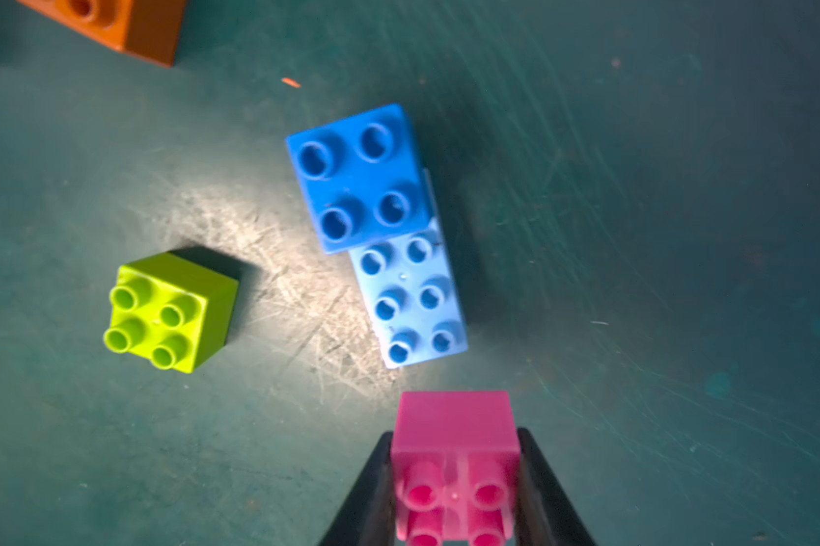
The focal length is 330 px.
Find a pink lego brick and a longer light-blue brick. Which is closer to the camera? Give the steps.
Pink lego brick: at (456, 465), depth ~ 7.6 cm
Longer light-blue brick: at (415, 301), depth ~ 11.9 cm
Compare the depths: 7.6 < 11.9
Closer to the camera: pink lego brick
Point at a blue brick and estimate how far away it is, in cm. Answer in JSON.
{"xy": [356, 176], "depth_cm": 9.0}
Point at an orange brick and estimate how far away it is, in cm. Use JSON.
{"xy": [110, 16], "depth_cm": 9.9}
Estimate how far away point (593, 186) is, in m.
0.128
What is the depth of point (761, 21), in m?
0.114
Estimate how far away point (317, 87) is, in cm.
12.0
